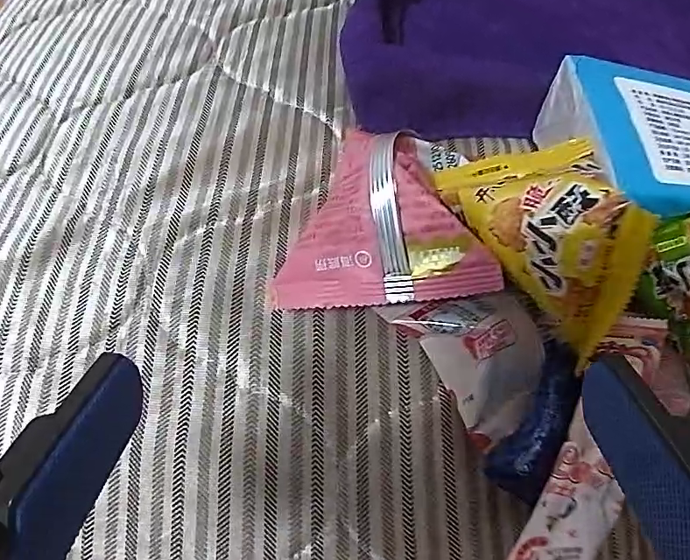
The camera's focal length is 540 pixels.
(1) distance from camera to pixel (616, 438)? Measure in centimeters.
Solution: 9.5 centimeters.
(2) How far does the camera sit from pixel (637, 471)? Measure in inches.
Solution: 3.4 inches.
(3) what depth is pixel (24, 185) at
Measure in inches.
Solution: 8.8 inches.
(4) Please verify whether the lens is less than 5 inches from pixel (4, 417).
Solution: Nope.
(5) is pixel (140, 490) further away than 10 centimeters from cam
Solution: Yep.
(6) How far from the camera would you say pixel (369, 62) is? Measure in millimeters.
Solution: 239 millimeters.
